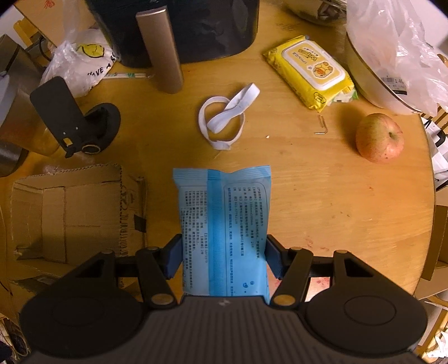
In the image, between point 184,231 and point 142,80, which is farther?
point 142,80

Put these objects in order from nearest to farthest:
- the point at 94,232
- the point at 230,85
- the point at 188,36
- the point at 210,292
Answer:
the point at 210,292, the point at 188,36, the point at 94,232, the point at 230,85

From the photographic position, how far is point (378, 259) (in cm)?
24.3

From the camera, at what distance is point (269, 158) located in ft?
0.883

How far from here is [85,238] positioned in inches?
10.03

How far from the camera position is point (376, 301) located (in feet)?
0.151

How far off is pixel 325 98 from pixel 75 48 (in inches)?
15.43

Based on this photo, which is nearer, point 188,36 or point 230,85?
point 188,36

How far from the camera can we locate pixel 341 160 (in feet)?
0.875

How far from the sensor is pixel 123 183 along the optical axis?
194 millimetres

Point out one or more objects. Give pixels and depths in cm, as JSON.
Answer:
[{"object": "open cardboard box", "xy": [67, 213], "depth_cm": 26.0}]

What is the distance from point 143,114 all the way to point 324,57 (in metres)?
0.287

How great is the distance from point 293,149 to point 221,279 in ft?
0.692

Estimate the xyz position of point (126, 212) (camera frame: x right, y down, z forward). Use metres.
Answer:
(-0.098, 0.024, 0.195)

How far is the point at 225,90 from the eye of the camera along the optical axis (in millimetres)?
286

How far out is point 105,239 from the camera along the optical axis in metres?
0.254

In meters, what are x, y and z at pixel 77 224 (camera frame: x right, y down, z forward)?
(-0.220, 0.054, 0.258)

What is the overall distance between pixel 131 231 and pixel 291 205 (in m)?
0.197
